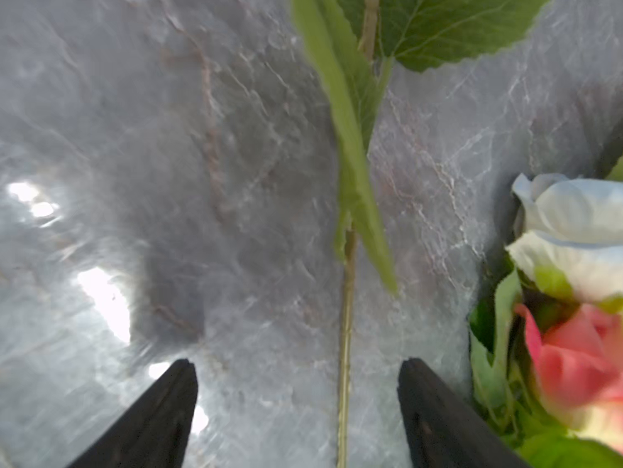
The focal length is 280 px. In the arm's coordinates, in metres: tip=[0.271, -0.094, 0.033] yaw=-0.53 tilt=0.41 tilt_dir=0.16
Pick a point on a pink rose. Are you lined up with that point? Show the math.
Pink rose: at (612, 382)
Where the gripper would land: (275, 333)
Gap right in the image ≈ 0.115 m
Gap up in the image ≈ -0.010 m
Image right, in the arm's axes = (cos(yaw), sin(yaw)) = (cos(-0.53), sin(-0.53)) = (0.863, -0.506)
Image up, in the arm's axes = (-sin(yaw), cos(yaw)) = (0.506, 0.863)
Move = gap right × image right + gap up × image up = 0.115 × (0.863, -0.506) + (-0.010) × (0.506, 0.863) = (0.094, -0.067) m
Goal = tip + move = (0.271, -0.094) + (0.094, -0.067) = (0.365, -0.161) m
Length of the move = √(0.094² + (-0.067)²) = 0.115 m
Lined up (within 0.02 m)? 0.115 ≥ 0.02, so no
